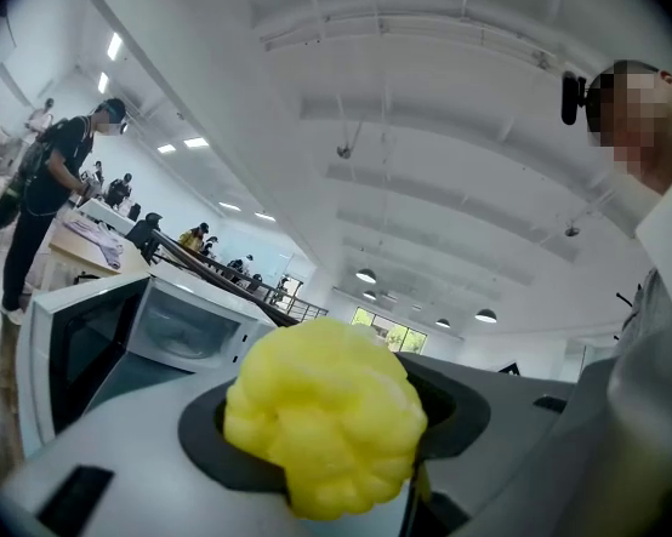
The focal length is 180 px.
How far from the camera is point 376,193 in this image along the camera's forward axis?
3.427 meters

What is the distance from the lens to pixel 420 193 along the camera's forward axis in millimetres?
2932

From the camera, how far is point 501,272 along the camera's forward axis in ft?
11.424

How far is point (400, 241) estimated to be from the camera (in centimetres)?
440.1

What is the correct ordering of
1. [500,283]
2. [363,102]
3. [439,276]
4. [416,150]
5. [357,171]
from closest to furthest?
[363,102] < [416,150] < [357,171] < [500,283] < [439,276]

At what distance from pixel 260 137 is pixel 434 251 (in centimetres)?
420.4

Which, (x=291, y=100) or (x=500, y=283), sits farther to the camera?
(x=500, y=283)

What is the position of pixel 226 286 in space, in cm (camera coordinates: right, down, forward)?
(-62.2, 10.5, 94.7)

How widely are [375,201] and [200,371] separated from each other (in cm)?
387.2

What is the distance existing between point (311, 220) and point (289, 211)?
858 mm

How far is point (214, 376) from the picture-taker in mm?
462

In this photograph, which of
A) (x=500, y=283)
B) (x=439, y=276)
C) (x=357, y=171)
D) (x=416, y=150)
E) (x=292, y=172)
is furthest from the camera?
(x=439, y=276)

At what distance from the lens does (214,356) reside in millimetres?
500

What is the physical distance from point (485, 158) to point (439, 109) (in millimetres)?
927

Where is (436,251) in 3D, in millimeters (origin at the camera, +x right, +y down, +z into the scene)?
(2418, -406, 4116)

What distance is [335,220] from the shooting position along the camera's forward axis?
483.7cm

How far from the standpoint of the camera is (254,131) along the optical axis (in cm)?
174.3

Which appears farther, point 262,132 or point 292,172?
point 292,172

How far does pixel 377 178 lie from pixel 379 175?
7.6 centimetres

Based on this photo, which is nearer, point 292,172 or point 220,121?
point 220,121

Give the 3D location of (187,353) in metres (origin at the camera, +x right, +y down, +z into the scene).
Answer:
(-0.456, 0.264, 0.444)

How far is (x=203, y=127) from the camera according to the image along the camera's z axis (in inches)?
48.84

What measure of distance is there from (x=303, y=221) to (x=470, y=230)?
131.97 inches
